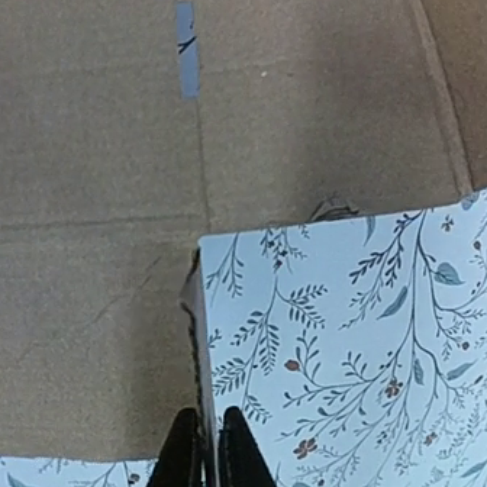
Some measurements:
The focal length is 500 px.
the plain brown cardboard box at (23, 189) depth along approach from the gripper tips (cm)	5.3
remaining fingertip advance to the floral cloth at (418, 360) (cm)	16.6
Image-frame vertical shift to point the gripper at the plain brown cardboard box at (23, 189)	up
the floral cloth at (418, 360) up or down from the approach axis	down
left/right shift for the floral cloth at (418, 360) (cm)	15.4 to the right
